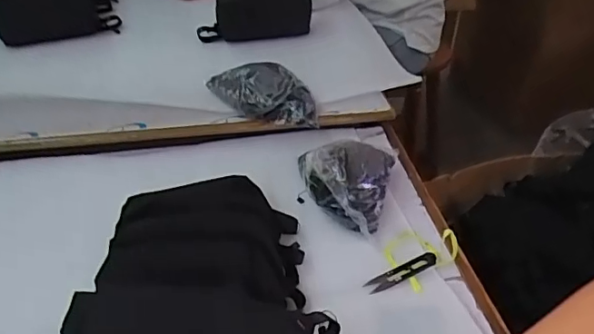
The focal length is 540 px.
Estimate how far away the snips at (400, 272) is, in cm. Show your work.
Edge pixels: (366, 286), (434, 253)
Actual size ≈ 9.1 cm
Apparent size = √((434 − 366)² + (286 − 253)²) = 76 px
Depth = focal length × actual size / apparent size = 540 × 9.1 / 76 = 64.7 cm
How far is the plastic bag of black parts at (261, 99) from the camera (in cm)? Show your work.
Edge pixels: (205, 84), (316, 106)
Actual size ≈ 18.3 cm
Apparent size = √((316 − 205)² + (106 − 84)²) = 113 px
Depth = focal length × actual size / apparent size = 540 × 18.3 / 113 = 87.5 cm
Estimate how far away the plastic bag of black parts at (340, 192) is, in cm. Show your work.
Edge pixels: (297, 163), (395, 163)
Actual size ≈ 13.3 cm
Apparent size = 395 − 297 = 98 px
Depth = focal length × actual size / apparent size = 540 × 13.3 / 98 = 73.3 cm
